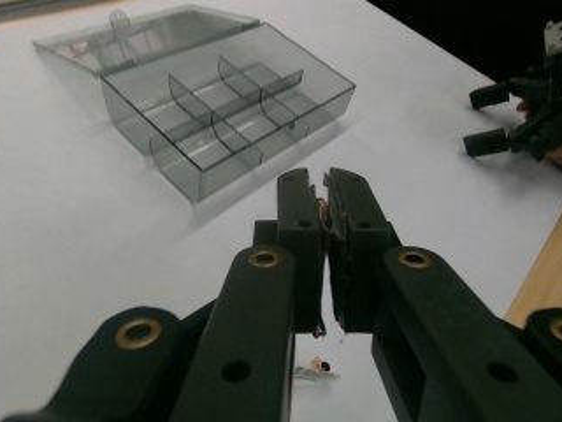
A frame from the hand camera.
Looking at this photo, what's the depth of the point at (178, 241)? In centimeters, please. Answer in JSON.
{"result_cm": 27.3}
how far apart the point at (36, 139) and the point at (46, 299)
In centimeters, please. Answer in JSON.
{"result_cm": 13.9}
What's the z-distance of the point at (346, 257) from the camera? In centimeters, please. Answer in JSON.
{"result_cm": 8.5}
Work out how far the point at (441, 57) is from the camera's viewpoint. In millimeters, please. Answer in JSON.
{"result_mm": 531}
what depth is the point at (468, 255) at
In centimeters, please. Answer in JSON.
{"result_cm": 32.0}
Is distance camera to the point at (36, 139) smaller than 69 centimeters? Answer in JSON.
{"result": true}
